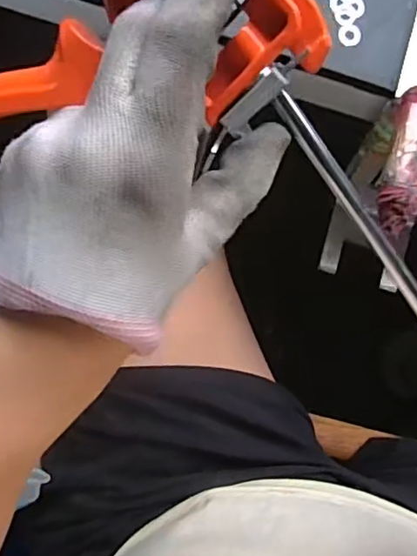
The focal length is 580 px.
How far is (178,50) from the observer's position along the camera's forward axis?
181 mm

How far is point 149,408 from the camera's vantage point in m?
0.393

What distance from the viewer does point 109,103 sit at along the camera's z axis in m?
0.191

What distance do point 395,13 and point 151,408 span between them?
0.289 m

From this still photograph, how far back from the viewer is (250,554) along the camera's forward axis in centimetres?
31.8

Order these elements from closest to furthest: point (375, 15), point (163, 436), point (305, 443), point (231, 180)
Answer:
point (231, 180)
point (375, 15)
point (163, 436)
point (305, 443)

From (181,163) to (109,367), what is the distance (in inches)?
3.58

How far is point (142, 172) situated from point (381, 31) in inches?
8.74

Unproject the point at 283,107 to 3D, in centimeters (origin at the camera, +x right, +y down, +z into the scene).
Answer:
(2.9, -6.3, 22.0)

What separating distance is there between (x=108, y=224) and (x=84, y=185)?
0.014 meters

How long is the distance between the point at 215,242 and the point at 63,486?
0.268 meters

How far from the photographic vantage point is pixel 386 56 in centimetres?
33.4

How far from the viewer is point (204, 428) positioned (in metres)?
0.403

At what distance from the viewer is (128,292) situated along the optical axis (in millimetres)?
199

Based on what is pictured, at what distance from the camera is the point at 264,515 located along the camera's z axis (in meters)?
0.338

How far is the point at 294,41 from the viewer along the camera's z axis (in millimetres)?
209

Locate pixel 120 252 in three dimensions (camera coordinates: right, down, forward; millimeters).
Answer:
(-28, -8, 195)

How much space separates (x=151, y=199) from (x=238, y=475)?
0.903 feet

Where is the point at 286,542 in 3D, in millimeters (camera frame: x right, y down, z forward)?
(46, 156, 324)

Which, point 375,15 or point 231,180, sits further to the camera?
point 375,15

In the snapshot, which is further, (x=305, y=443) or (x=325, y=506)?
(x=305, y=443)

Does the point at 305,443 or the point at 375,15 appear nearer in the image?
the point at 375,15

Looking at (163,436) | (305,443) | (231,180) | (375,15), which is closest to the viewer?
(231,180)
